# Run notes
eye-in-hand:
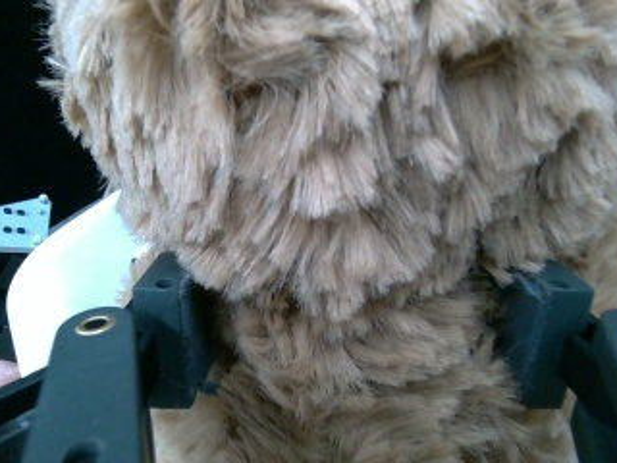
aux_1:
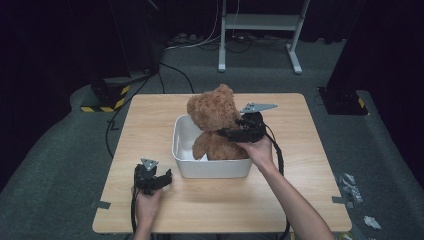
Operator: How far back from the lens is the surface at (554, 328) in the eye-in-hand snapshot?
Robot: The z-distance from the camera to the surface at (554, 328) in the eye-in-hand snapshot is 7 centimeters.
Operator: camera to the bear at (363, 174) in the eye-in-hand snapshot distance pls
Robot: The distance from the camera to the bear at (363, 174) in the eye-in-hand snapshot comes out to 6 centimeters.
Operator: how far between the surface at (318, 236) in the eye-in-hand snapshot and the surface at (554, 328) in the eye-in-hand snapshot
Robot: The surface at (318, 236) in the eye-in-hand snapshot and the surface at (554, 328) in the eye-in-hand snapshot sit about 5 centimeters from each other.
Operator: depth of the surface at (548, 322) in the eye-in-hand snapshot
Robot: Measured from the camera, the surface at (548, 322) in the eye-in-hand snapshot is 7 centimeters away.
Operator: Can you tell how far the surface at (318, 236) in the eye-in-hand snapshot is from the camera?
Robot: The camera sees the surface at (318, 236) in the eye-in-hand snapshot at a depth of 7 centimeters.
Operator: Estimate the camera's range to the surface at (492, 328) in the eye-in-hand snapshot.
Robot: Along the camera's viewing axis, the surface at (492, 328) in the eye-in-hand snapshot is 8 centimeters out.
